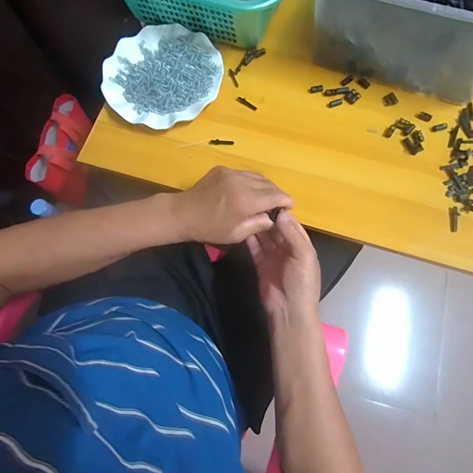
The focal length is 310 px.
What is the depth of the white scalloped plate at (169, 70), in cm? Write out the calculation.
Edge pixels: (102, 75), (223, 75)
True span ≈ 18.9 cm
Span in the image = 223 - 102 = 121 px
Depth = focal length · true span / span in the image = 310 · 18.9 / 121 = 48.4 cm
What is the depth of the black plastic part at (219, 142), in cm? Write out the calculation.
Edge pixels: (208, 142), (234, 142)
True span ≈ 3.8 cm
Span in the image = 234 - 208 = 26 px
Depth = focal length · true span / span in the image = 310 · 3.8 / 26 = 45.3 cm
